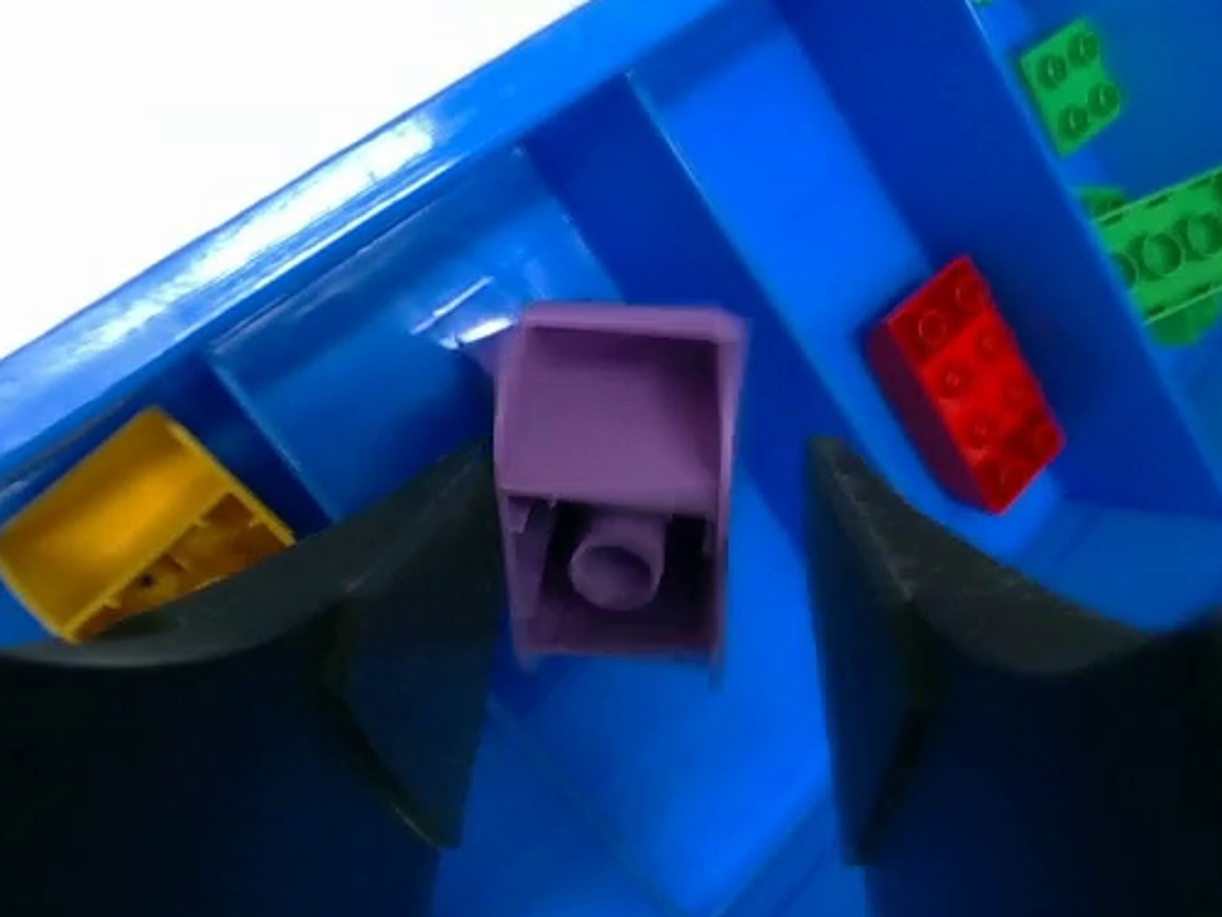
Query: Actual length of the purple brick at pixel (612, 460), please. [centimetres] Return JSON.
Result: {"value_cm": 5.5}
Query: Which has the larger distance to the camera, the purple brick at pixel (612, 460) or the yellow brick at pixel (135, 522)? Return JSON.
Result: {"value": "yellow brick"}
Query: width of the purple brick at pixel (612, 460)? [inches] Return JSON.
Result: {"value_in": 1.3}
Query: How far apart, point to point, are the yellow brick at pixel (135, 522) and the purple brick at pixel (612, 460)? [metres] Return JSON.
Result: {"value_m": 0.082}
